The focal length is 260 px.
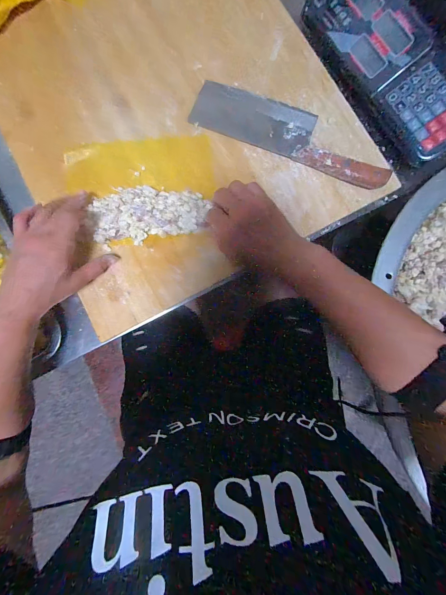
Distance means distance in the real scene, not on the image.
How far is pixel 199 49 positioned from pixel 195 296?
384 mm

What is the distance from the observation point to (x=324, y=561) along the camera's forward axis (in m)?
0.174

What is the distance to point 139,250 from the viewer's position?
14.09 inches

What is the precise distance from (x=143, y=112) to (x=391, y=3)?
0.383 metres

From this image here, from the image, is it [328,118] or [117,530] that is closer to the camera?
[117,530]

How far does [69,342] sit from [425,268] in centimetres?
57.7

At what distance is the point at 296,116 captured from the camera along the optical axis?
382 mm

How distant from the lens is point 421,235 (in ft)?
1.606

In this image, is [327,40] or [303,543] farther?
[327,40]

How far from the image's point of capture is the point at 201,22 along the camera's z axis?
0.373 metres

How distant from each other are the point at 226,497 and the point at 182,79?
1.683 feet

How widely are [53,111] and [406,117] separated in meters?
0.515

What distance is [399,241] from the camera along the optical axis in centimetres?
39.5

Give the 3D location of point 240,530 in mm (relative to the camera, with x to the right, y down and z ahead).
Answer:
(10, 150, 189)

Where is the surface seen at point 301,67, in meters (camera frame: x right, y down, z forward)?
(0.121, -0.363, 0.392)

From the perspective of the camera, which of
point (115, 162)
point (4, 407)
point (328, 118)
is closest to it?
point (4, 407)

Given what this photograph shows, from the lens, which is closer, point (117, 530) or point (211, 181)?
point (117, 530)

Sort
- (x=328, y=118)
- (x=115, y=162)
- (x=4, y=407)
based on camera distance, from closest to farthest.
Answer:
(x=4, y=407), (x=115, y=162), (x=328, y=118)

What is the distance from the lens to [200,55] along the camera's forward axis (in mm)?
376

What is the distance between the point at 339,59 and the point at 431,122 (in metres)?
0.167

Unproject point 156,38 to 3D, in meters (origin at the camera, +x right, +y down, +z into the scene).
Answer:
(-0.104, -0.405, 0.369)

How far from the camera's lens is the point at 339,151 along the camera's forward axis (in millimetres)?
392

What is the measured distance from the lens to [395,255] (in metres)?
0.397
